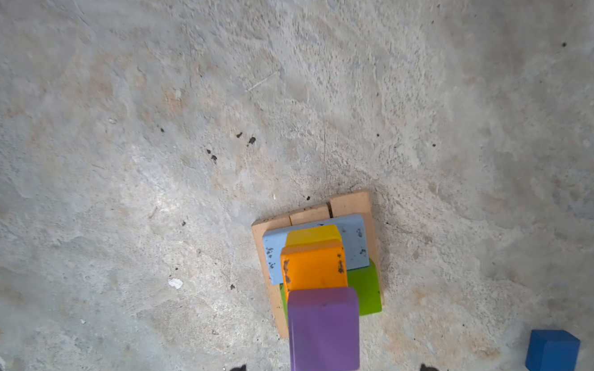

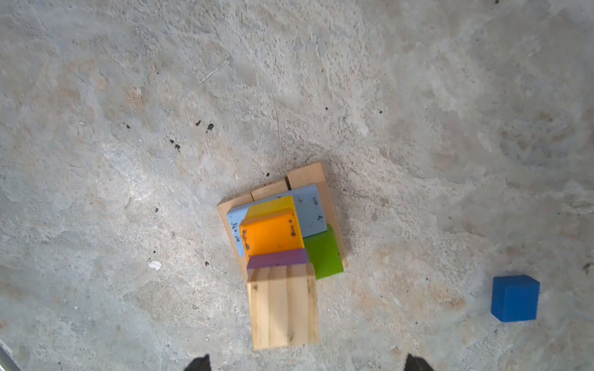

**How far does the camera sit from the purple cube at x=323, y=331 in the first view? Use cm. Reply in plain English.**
The purple cube at x=323, y=331 in the first view sits 12 cm from the camera.

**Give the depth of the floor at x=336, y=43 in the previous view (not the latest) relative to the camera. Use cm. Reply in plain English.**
The floor at x=336, y=43 in the previous view (not the latest) lies at roughly 19 cm from the camera.

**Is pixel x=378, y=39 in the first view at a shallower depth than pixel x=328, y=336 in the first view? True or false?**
false

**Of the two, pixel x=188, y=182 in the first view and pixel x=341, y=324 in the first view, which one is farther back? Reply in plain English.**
When pixel x=188, y=182 in the first view and pixel x=341, y=324 in the first view are compared by camera distance, the farther is pixel x=188, y=182 in the first view.

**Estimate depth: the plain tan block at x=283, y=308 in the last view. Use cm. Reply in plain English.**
From the lens, the plain tan block at x=283, y=308 in the last view is about 13 cm away.

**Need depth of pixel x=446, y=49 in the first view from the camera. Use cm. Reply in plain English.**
Pixel x=446, y=49 in the first view appears at a camera distance of 19 cm.

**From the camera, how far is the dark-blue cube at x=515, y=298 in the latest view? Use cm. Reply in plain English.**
The distance between the camera and the dark-blue cube at x=515, y=298 in the latest view comes out to 23 cm.

